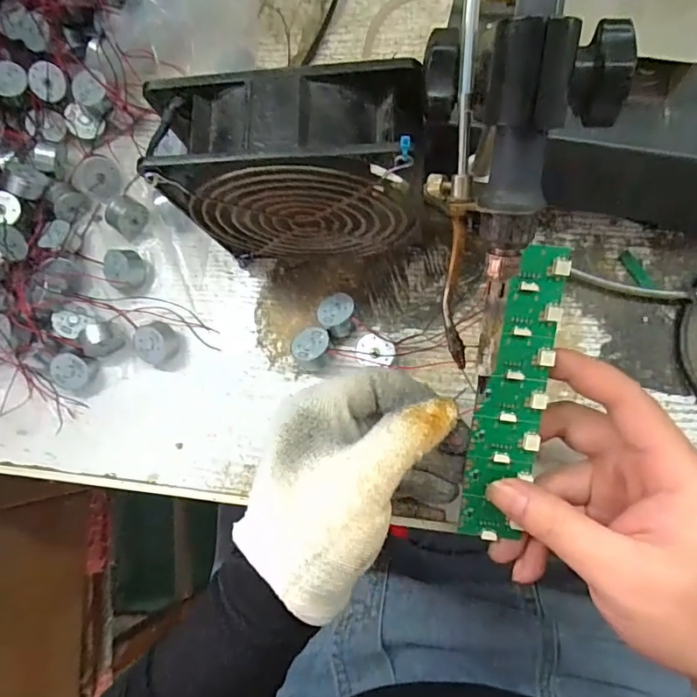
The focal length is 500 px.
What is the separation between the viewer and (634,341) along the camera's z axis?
0.285m

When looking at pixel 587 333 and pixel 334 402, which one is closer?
pixel 334 402

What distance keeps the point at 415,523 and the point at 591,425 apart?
0.360 ft

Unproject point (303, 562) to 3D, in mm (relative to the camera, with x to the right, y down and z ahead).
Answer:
(-18, 85, 200)

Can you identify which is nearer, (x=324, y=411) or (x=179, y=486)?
(x=324, y=411)

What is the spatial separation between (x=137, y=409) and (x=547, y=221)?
0.917 feet

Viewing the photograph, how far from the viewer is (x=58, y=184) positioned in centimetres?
33.0

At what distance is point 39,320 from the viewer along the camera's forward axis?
1.014 ft

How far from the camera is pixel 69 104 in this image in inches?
13.09

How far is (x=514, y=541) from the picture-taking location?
0.242 metres

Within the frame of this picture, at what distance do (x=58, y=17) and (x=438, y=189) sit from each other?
31.4 centimetres

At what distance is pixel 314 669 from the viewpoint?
38.6 cm

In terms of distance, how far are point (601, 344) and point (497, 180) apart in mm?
154

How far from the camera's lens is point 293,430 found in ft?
0.730

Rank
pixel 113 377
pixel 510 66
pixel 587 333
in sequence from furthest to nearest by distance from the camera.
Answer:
1. pixel 113 377
2. pixel 587 333
3. pixel 510 66

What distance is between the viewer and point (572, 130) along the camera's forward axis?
0.788ft

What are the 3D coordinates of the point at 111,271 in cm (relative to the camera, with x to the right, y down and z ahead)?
(-15.1, -5.0, 32.0)

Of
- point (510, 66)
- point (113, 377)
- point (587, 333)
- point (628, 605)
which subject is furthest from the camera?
point (113, 377)

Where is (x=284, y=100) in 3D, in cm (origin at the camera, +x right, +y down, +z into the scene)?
(-2.6, -10.1, 20.4)

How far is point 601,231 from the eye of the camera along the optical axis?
0.298 meters

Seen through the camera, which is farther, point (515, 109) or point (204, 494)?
point (204, 494)

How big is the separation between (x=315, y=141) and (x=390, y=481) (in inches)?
5.59

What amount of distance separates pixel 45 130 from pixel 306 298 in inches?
8.30
